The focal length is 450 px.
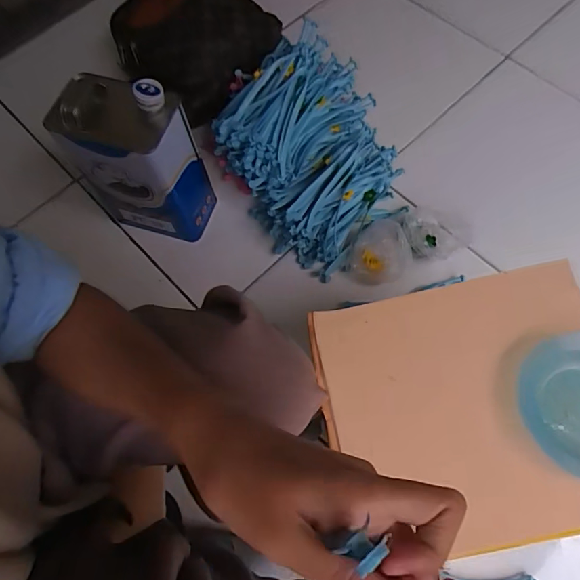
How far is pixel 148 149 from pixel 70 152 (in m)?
0.133

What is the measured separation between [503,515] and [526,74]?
823 millimetres

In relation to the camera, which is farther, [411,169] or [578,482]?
[411,169]

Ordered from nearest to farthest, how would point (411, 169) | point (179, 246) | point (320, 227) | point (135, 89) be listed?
point (135, 89) < point (320, 227) < point (179, 246) < point (411, 169)

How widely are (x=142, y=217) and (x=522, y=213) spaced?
72.4 centimetres

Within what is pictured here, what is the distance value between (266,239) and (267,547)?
0.618 m

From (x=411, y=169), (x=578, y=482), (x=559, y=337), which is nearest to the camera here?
(x=578, y=482)

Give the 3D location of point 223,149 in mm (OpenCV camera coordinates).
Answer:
(-110, -234, 749)

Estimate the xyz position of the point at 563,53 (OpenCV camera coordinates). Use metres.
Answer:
(0.618, -0.534, 1.019)

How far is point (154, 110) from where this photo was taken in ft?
1.876

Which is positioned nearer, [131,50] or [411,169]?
[131,50]

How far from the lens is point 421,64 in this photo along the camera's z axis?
96.7 cm

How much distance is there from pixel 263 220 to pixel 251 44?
1.034 ft

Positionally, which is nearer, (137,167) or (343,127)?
(137,167)

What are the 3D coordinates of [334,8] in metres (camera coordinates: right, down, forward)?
(0.096, -0.612, 0.980)

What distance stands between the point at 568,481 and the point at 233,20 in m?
0.818

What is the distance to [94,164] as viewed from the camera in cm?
63.3

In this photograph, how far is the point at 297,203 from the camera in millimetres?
693

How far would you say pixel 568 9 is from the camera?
0.949m

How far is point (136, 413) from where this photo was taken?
10.21 inches

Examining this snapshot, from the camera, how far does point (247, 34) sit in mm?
792

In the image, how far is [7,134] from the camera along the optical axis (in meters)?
0.846

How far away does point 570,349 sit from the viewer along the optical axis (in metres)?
0.431
